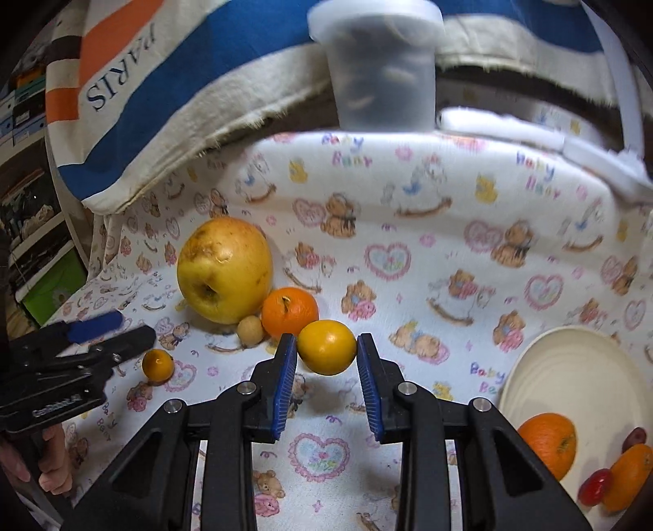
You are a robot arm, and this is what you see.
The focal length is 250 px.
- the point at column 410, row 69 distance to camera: 12 cm.
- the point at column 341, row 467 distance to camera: 11 cm.
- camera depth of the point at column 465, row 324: 18 cm.
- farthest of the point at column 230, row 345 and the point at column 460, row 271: The point at column 230, row 345.
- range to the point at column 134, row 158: 18 cm.
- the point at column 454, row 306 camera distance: 18 cm.
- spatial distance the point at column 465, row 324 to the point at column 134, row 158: 35 cm.
